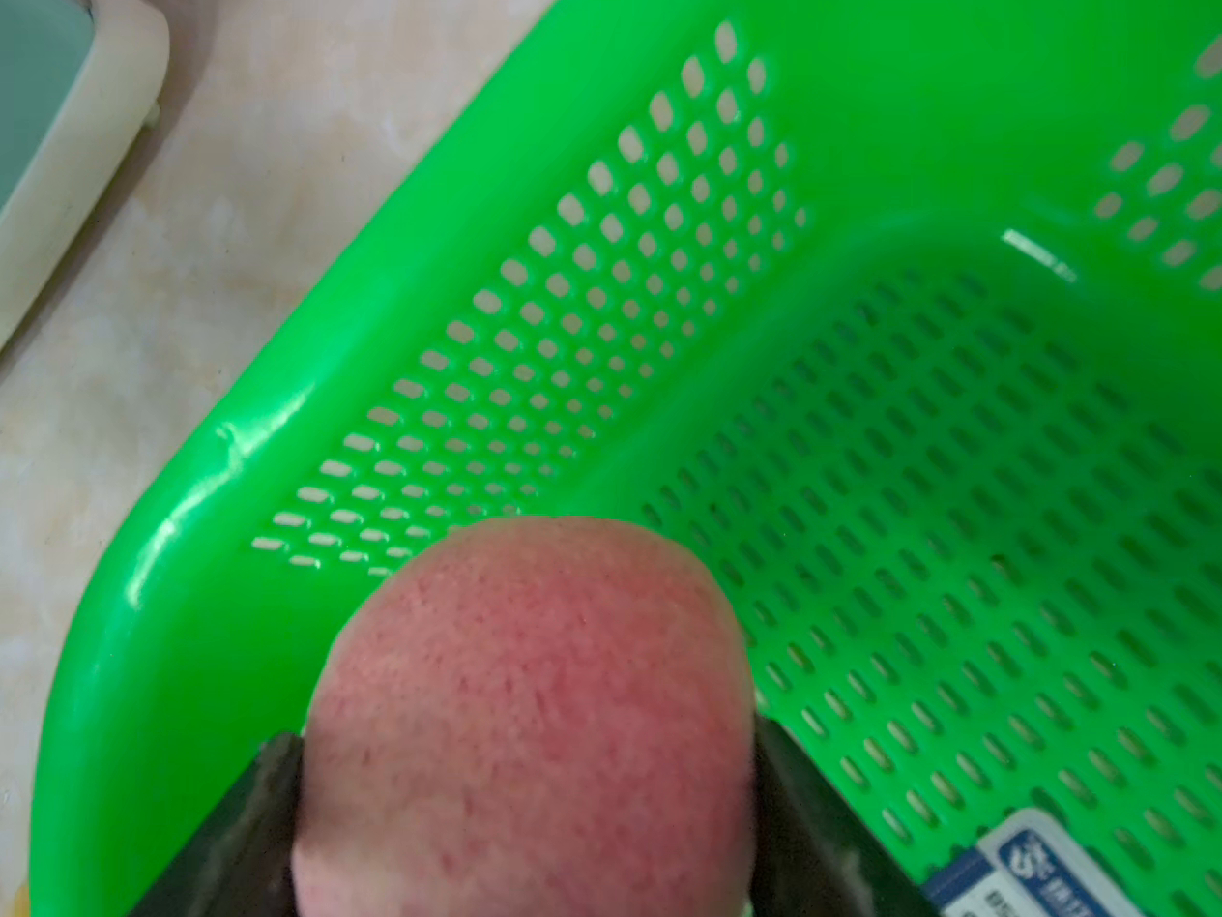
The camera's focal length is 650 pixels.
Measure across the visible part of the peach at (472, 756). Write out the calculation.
Actual span ≈ 5.9 cm
Edges: (305, 756), (752, 756)
Span in pixels = 752 − 305 = 447 px
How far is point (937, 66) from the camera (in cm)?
12.6
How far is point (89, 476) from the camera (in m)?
0.29
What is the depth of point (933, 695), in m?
0.15
